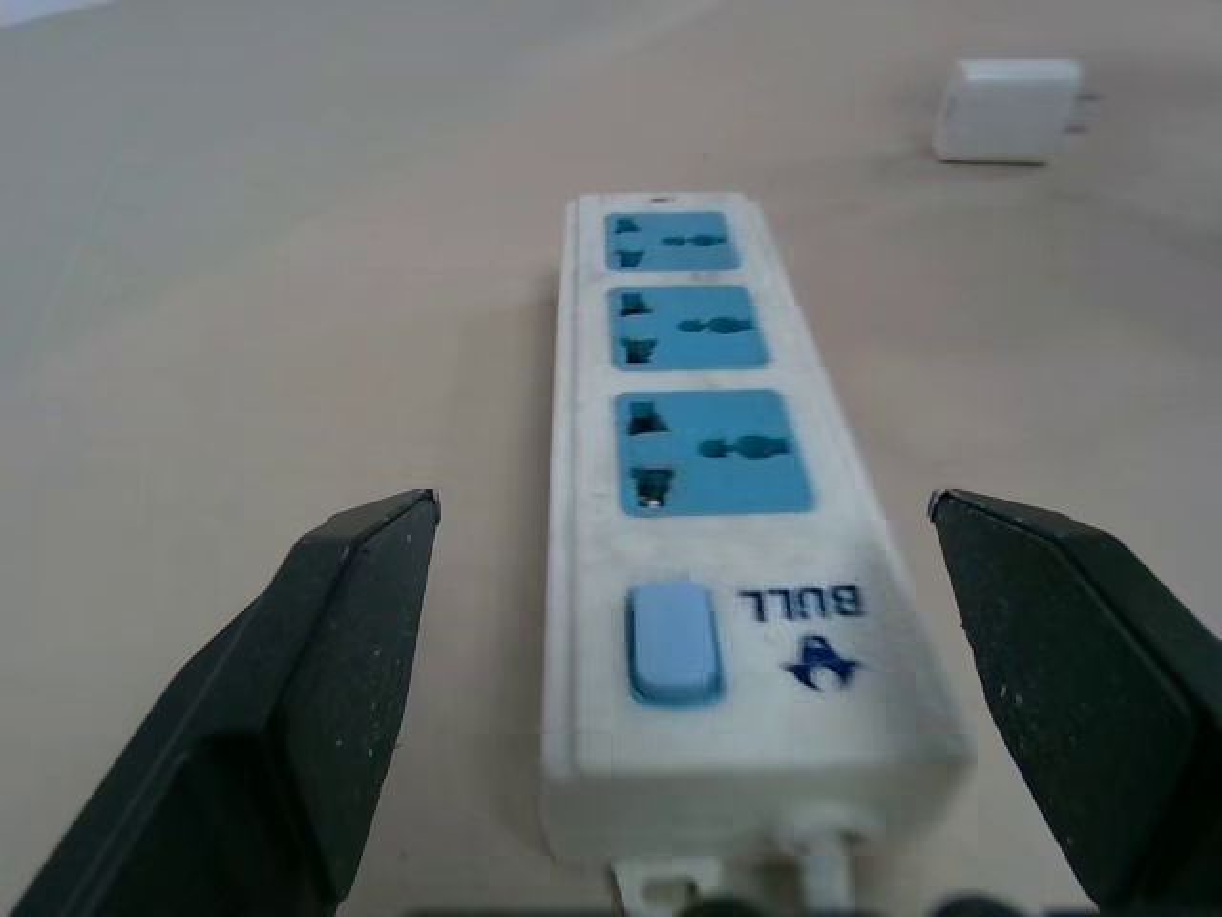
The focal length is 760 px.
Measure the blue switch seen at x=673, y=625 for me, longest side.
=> 0.7 inches
